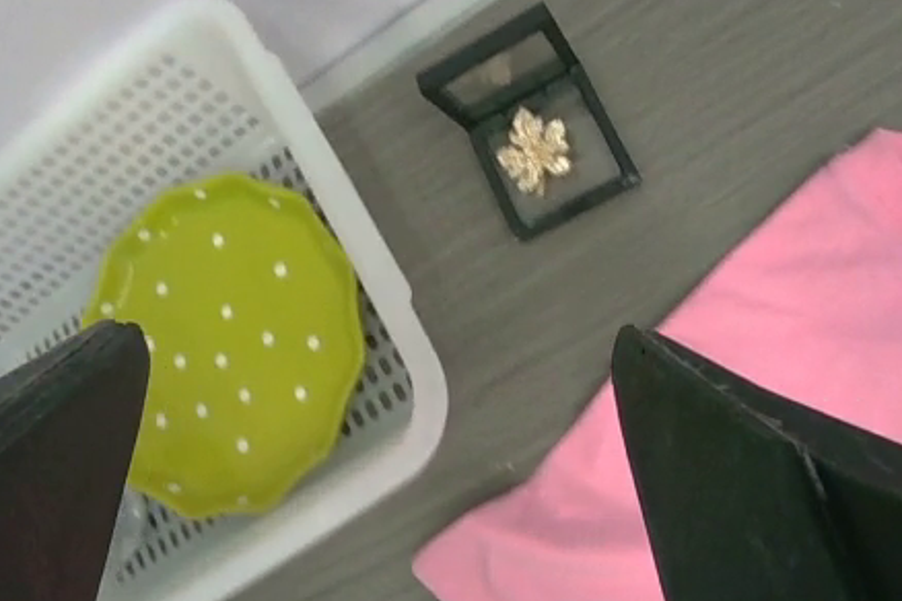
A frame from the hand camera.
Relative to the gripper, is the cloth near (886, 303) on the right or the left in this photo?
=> Right.
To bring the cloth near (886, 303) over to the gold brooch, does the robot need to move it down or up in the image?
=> Up.
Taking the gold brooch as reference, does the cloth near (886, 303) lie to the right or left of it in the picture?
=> Right.
